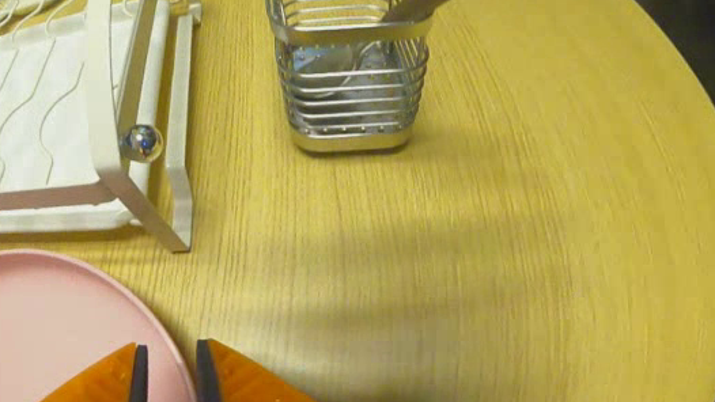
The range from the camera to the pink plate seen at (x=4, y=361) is 6.4 inches.
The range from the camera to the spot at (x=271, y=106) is 10.6 inches.
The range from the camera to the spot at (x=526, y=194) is 9.3 inches.
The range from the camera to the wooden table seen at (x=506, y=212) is 9.0 inches.
